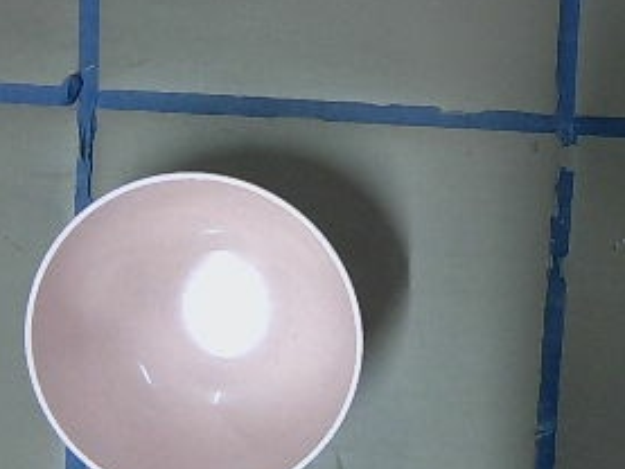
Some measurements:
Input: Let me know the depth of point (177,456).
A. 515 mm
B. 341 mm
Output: A.
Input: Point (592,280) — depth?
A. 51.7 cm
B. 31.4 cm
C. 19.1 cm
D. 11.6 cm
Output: A.
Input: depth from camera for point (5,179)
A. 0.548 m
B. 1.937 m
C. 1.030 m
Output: A.
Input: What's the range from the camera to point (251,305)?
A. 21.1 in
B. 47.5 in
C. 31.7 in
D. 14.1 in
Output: A.
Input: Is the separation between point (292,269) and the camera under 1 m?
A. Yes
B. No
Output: A.
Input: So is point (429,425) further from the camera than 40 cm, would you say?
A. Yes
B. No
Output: A.
